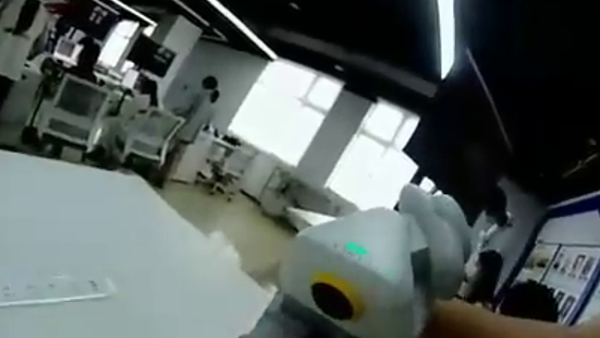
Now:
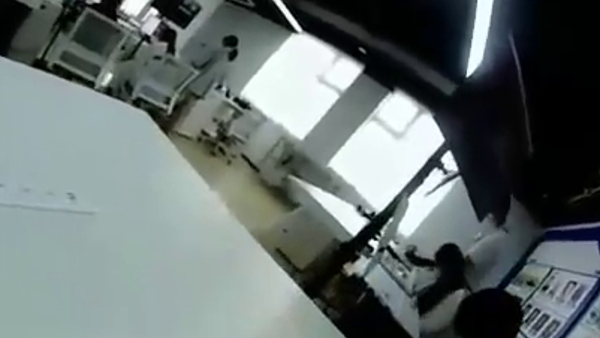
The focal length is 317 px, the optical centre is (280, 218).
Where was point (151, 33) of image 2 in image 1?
[132, 86]
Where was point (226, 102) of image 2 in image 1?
[216, 142]
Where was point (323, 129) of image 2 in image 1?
[315, 151]
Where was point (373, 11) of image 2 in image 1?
[342, 28]
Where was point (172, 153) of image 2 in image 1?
[173, 216]
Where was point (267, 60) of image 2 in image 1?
[248, 92]
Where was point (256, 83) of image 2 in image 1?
[242, 115]
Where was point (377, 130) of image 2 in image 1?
[367, 143]
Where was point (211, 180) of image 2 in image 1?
[214, 223]
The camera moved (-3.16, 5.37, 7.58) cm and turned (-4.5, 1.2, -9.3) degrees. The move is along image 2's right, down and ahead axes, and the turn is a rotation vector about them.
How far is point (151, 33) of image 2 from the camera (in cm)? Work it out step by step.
In image 1: (132, 86)
Lens distortion: too large to triangulate
Depth ≈ 285.0 cm
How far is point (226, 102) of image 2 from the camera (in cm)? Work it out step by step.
In image 1: (216, 142)
Lens distortion: too large to triangulate
Depth ≈ 423.4 cm
